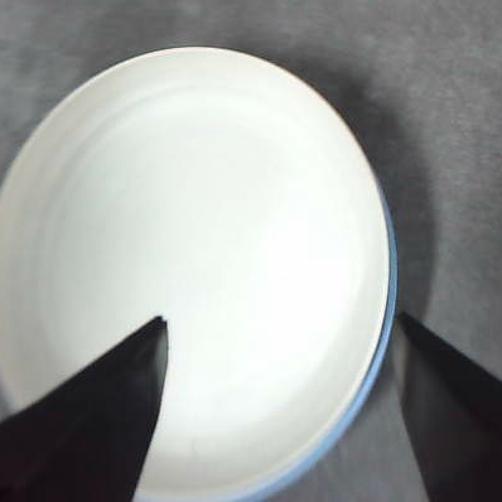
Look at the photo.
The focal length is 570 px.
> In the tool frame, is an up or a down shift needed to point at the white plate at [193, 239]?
down
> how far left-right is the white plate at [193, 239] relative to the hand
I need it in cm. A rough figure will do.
4 cm left
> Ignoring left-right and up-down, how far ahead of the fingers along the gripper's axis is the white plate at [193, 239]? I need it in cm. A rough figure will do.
15 cm
